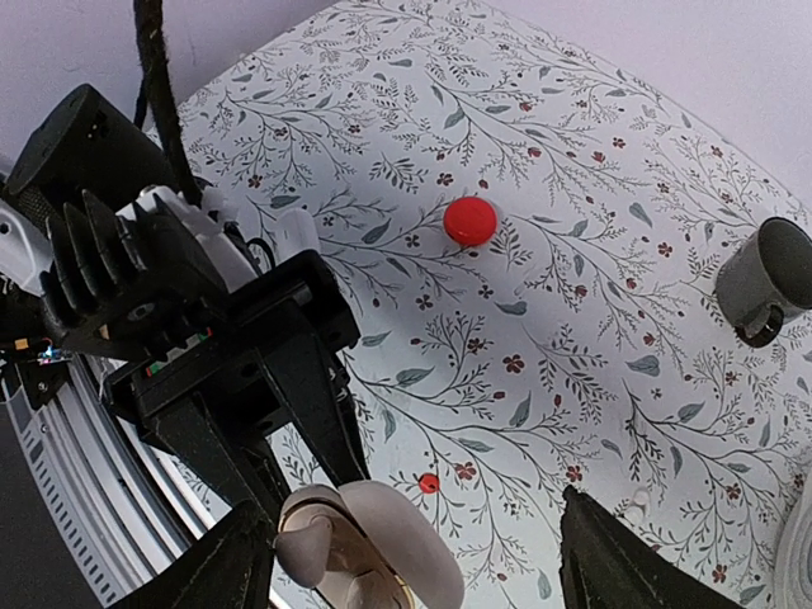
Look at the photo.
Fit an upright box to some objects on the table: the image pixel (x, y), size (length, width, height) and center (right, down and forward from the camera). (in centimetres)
red round object: [470, 221], [4.7, 4.4, 2.0], [6.0, -7.4, 39.1] cm

